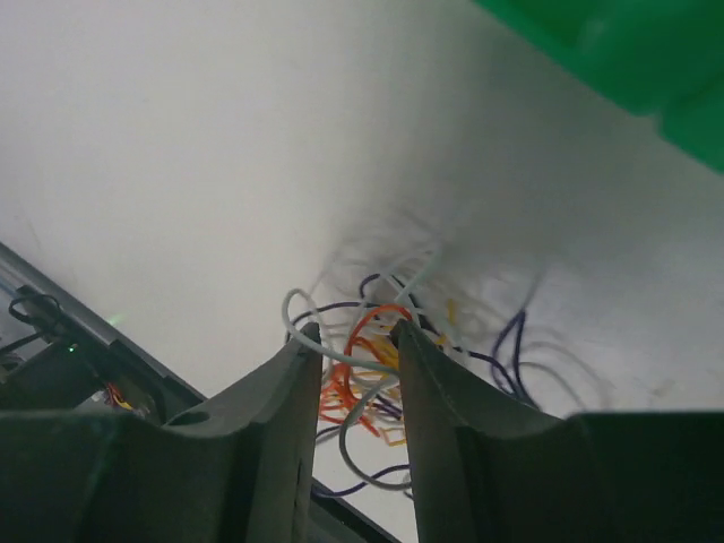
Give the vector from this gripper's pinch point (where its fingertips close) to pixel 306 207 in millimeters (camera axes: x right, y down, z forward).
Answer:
(-21, -44, 20)

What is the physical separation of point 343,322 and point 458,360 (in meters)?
0.054

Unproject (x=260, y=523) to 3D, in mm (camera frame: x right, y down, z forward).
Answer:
(-15, 36, 64)

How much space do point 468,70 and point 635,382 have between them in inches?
4.16

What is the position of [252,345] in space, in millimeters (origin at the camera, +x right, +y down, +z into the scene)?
(-64, 40, 257)

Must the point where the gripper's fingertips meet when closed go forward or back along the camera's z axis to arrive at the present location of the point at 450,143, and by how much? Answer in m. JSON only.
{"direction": "back", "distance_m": 0.025}

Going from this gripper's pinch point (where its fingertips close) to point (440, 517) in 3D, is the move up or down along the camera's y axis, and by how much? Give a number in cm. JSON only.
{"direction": "down", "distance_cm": 1.9}

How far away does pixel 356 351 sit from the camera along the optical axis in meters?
0.197

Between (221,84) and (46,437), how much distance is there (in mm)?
151

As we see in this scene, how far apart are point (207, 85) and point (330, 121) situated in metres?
0.055

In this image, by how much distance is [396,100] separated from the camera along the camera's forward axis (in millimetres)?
126

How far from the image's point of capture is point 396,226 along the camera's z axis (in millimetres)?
151

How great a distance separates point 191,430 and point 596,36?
83 mm

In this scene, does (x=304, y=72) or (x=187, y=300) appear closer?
(x=304, y=72)

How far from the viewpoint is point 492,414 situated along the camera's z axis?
72mm

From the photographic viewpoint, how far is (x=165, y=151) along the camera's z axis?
19.7 cm

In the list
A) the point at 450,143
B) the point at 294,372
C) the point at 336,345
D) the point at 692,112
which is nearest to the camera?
the point at 692,112

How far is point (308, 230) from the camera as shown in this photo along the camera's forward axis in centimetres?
17.6

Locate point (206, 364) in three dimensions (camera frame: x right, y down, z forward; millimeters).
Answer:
(-111, 62, 311)

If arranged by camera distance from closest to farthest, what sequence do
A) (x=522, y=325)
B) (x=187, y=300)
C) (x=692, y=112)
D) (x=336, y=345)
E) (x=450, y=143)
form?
(x=692, y=112), (x=450, y=143), (x=522, y=325), (x=336, y=345), (x=187, y=300)

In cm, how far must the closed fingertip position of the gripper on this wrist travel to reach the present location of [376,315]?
3.2

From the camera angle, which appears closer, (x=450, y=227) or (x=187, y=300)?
(x=450, y=227)

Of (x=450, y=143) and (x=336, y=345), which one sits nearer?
(x=450, y=143)

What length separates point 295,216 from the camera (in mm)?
176

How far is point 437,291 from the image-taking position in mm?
158

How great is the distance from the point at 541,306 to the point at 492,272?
1.8 cm

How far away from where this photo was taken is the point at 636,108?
70 millimetres
